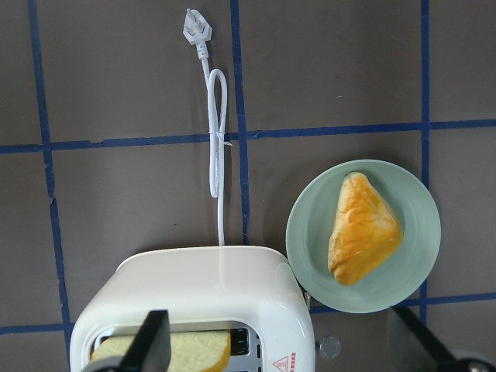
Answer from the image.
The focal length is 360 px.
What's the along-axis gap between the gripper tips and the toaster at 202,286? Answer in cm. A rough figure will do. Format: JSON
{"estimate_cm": 18}
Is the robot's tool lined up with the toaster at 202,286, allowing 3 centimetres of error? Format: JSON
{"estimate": false}
